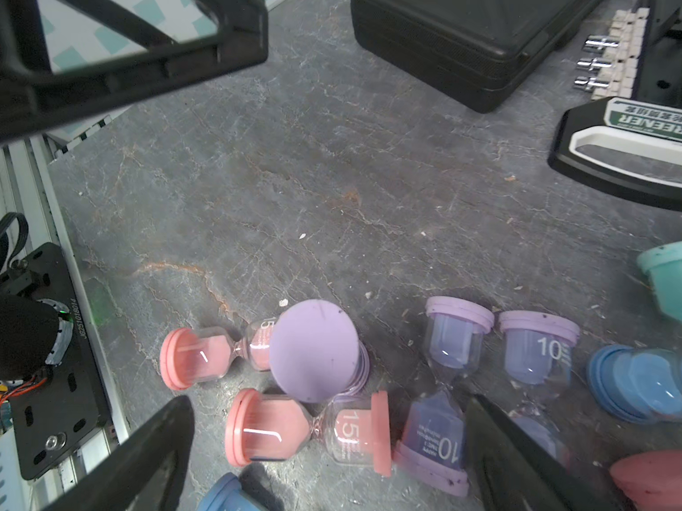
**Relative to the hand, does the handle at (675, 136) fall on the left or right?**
Easy: right.

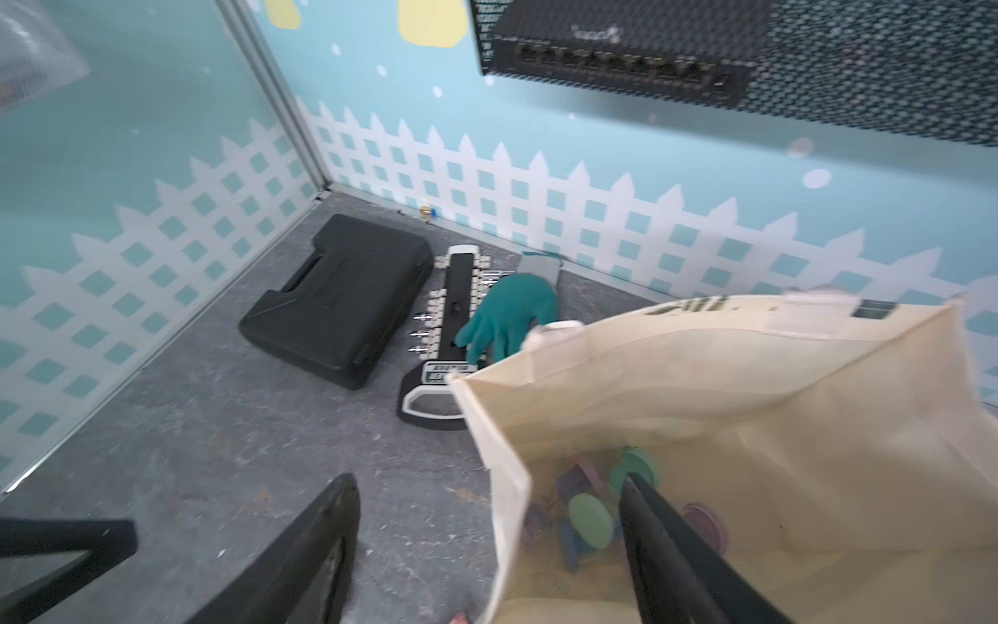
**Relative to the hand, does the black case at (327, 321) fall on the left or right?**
Easy: left.

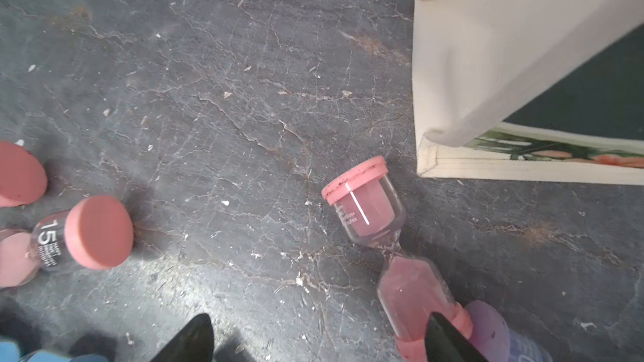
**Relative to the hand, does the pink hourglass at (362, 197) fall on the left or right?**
Easy: right.

